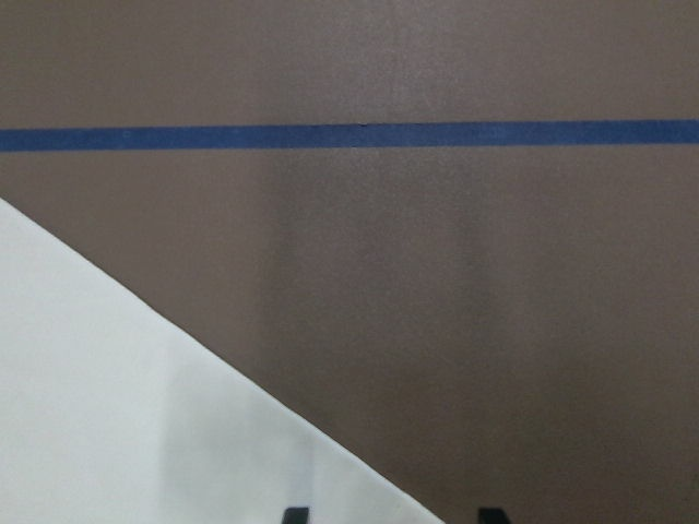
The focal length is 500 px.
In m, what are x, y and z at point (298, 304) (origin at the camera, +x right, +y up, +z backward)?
(-0.019, -0.016, -0.180)

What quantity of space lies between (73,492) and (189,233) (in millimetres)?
96

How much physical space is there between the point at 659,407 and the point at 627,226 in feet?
0.204

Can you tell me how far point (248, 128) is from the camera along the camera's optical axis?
0.655 feet

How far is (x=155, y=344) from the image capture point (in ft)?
0.588

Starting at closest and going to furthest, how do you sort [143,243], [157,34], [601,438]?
[601,438] < [143,243] < [157,34]

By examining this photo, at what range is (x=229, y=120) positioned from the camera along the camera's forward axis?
0.201 meters

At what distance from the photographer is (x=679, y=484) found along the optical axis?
0.516 feet

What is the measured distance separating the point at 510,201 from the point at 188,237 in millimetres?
120

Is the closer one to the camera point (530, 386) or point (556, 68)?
point (530, 386)

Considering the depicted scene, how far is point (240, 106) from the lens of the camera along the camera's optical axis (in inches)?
7.97

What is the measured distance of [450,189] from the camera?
0.188 m

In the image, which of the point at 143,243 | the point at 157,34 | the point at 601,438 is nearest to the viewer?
the point at 601,438

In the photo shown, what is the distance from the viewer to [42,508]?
16.7cm

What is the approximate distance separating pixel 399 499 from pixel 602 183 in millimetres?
131

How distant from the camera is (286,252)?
0.608 ft

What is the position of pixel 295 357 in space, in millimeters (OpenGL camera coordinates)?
(-19, -34, -175)

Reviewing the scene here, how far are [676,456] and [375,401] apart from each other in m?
0.097

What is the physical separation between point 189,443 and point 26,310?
0.080 metres

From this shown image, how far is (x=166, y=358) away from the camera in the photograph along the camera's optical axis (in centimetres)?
17.8

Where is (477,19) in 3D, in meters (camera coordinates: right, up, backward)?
(0.052, 0.098, -0.206)

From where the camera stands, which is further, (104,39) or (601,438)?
(104,39)

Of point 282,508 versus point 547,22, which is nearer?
point 282,508
